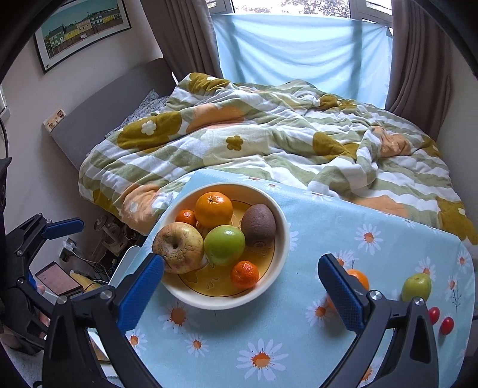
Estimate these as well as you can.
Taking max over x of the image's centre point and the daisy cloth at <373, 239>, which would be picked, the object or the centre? The object.
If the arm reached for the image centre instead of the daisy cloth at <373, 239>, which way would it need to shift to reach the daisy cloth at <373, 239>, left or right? Right.
